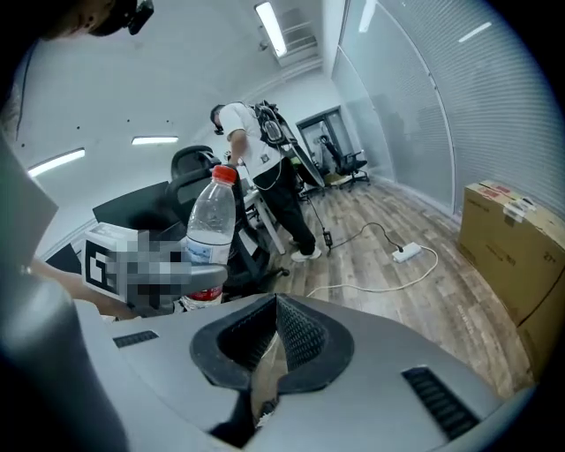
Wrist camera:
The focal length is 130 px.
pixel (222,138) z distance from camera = 2.89 m
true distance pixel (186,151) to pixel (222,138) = 3.24 m
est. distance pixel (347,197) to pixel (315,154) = 1.35 m
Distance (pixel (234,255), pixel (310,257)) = 0.76 m
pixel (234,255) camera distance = 0.74 m
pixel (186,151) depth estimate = 0.51 m
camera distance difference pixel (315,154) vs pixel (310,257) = 1.49 m
